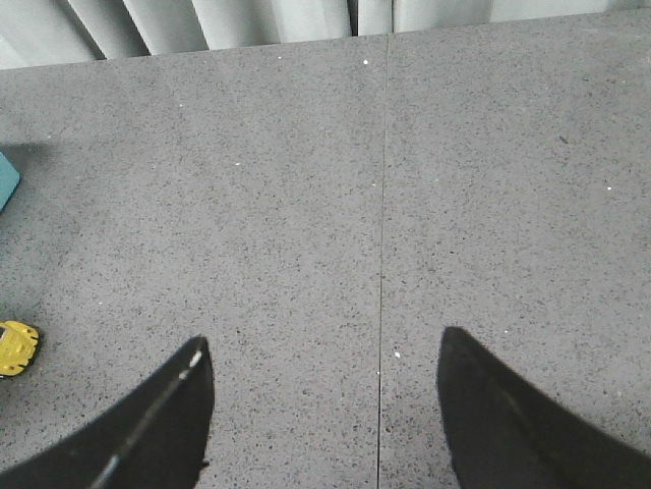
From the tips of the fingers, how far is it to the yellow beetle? About 40.6 centimetres straight-line.
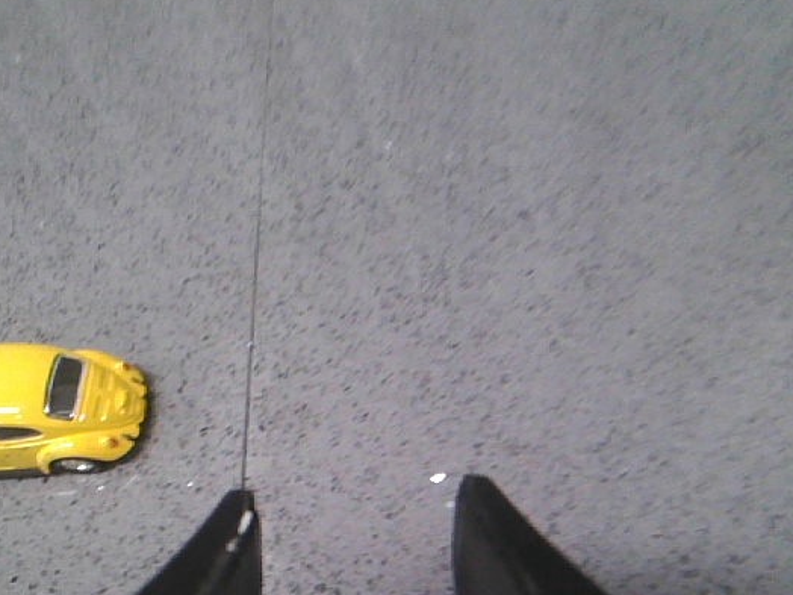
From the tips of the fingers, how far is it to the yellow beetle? About 19.8 centimetres straight-line.
